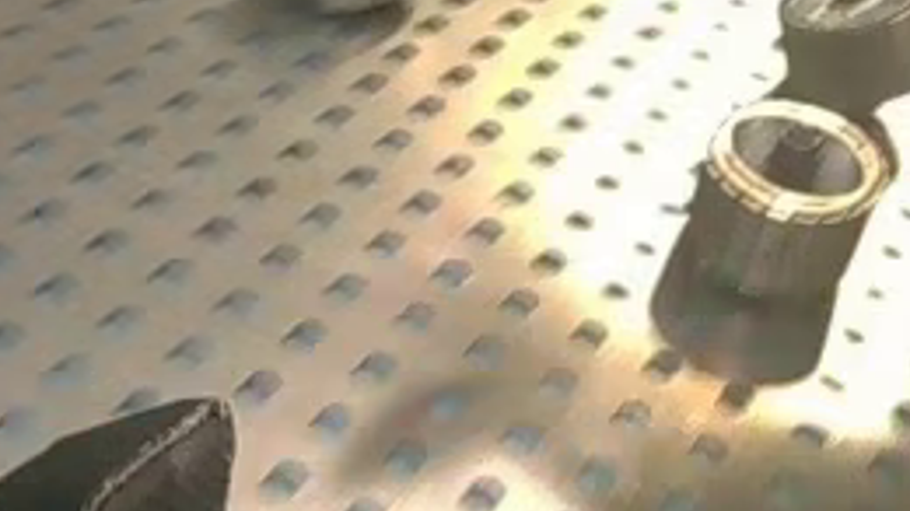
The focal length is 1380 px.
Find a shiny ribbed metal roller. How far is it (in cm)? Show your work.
Location: (789, 190)
Endpoints: (735, 291), (824, 113)
Apparent size = √((824 − 735)² + (291 − 113)²) = 199 px
True size ≈ 3.8 cm
Depth = focal length × true size ÷ apparent size = 1380 × 3.8 ÷ 199 = 26.4 cm
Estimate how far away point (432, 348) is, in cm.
24.8
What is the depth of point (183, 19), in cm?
31.1
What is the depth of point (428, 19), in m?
0.324
